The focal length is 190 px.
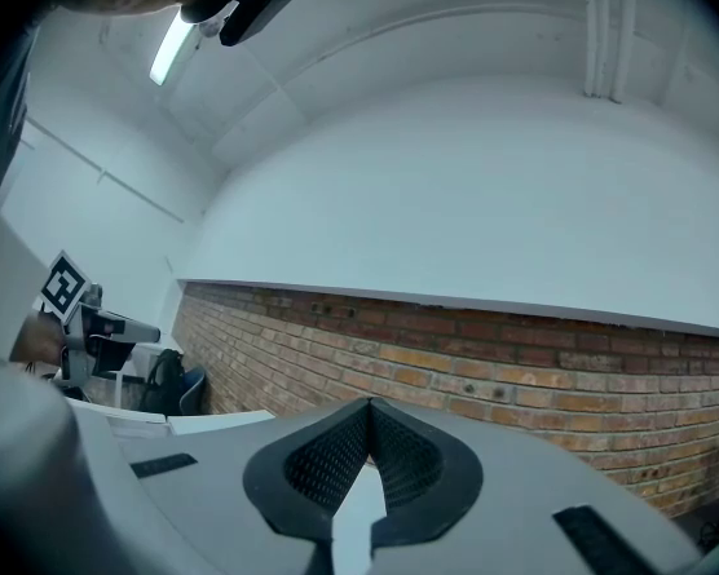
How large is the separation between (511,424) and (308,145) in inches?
76.96

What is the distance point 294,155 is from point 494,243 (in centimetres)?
158.1

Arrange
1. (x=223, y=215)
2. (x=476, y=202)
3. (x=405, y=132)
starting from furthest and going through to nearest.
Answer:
(x=223, y=215) > (x=405, y=132) > (x=476, y=202)

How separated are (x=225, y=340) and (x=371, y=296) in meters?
1.124

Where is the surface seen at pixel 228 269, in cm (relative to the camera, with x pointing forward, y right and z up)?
(116.8, -85.7, 12.6)

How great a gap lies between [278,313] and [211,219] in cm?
188.3

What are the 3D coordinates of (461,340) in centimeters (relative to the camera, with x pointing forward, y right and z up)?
(53.9, 30.9, -16.1)

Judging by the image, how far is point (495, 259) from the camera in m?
0.450

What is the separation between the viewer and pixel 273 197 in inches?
48.13

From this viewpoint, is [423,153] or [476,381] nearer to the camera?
[476,381]

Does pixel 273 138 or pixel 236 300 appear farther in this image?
pixel 273 138

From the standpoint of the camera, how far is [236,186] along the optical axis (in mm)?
1936

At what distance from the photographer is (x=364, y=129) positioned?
1044mm

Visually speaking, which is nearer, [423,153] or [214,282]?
[423,153]

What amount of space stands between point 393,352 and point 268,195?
52.37 inches

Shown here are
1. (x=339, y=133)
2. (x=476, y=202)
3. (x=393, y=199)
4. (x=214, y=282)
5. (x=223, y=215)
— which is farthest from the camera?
(x=223, y=215)

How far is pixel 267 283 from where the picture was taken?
35.52 inches

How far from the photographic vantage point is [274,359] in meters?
0.876

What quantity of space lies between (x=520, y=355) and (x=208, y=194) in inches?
144.32

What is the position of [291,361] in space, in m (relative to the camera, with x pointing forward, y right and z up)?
(0.822, -0.307, -0.325)

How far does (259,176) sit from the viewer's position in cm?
161.2

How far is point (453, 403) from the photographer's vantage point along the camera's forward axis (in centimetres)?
47.9

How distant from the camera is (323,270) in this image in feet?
2.368
